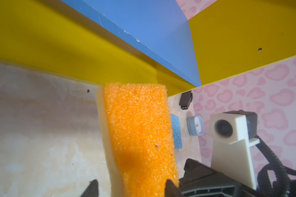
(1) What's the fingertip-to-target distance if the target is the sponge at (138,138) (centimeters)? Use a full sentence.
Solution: From the fingertips, the distance to the sponge at (138,138) comes to 3.6 cm.
